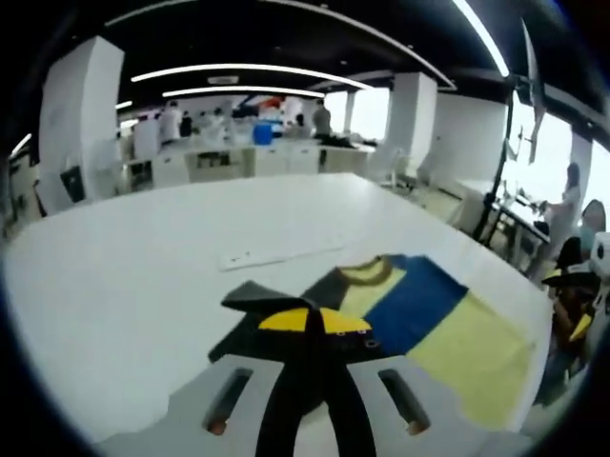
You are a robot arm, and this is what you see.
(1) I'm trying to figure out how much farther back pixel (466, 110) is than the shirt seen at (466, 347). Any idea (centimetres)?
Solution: 289.9
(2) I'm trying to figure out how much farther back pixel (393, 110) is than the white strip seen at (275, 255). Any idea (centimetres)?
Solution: 341.3
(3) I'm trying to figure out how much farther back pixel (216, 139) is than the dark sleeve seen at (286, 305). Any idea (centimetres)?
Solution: 171.4
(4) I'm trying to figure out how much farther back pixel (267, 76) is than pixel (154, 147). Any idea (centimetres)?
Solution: 329.7
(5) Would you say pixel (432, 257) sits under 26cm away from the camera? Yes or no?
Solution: no
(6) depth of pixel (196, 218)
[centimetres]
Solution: 51.3
